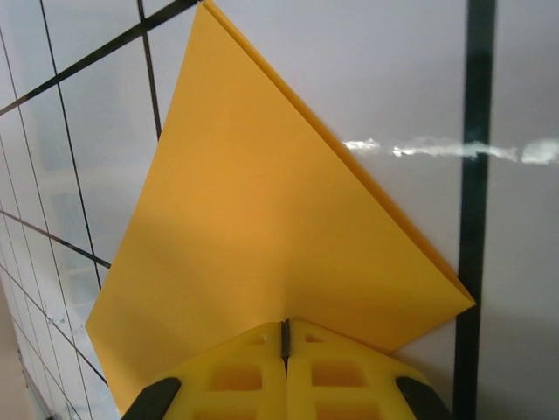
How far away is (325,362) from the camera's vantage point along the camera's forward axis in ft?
0.23

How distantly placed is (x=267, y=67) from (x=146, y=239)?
9.5 centimetres

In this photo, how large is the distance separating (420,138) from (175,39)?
8.0 cm

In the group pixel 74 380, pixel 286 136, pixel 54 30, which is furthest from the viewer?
pixel 74 380

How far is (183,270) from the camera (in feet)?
0.42

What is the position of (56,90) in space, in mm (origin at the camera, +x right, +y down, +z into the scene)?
(-121, -67, 185)

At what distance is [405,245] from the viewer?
0.216 feet

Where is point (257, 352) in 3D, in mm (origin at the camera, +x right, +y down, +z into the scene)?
(-5, 29, 73)

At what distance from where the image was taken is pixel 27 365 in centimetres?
58.6

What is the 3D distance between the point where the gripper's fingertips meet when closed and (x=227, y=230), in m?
0.04

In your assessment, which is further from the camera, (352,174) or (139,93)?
(139,93)

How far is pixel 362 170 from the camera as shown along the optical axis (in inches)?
2.73

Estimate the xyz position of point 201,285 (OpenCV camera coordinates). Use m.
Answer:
(-0.027, 0.025, 0.122)

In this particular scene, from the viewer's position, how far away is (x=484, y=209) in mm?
56

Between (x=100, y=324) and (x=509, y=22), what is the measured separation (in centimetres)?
24.1

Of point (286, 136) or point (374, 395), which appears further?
point (286, 136)

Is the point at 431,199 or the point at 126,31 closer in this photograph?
the point at 431,199

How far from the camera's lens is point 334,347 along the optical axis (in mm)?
74

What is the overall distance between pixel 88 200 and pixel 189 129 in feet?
0.37

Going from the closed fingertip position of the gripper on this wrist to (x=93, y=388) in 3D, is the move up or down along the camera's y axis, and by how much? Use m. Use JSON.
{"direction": "down", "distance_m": 0.108}

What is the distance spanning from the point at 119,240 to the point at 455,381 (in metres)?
0.15

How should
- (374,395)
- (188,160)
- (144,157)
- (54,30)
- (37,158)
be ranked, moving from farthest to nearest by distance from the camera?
(37,158), (54,30), (144,157), (188,160), (374,395)

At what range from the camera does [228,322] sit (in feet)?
0.38

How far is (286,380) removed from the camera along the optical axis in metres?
0.06

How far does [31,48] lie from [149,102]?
0.14 m

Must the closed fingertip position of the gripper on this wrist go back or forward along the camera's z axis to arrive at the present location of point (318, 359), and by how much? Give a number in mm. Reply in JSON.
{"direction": "back", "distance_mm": 23}

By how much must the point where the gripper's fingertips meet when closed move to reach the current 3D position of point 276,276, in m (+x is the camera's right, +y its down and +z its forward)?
(-0.003, -0.017, 0.000)
